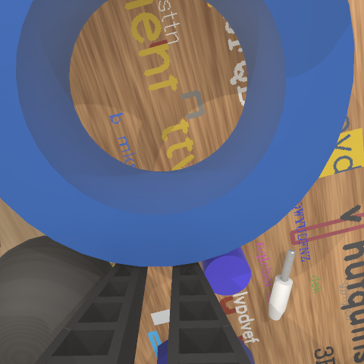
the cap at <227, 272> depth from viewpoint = 13.5 cm
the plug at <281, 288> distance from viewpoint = 16.1 cm
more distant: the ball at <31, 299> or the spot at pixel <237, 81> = the spot at pixel <237, 81>
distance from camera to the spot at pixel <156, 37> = 12.8 cm
